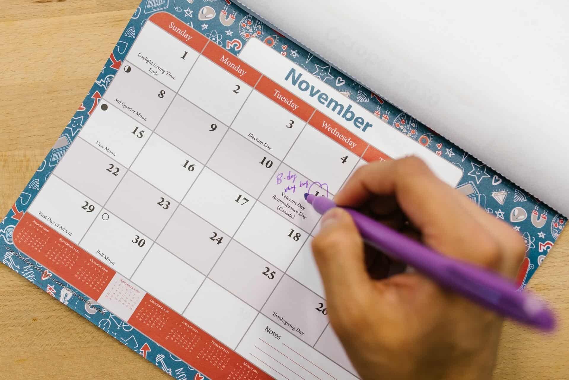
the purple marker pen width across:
14 mm.
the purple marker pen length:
135 mm.
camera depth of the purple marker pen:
249 mm.
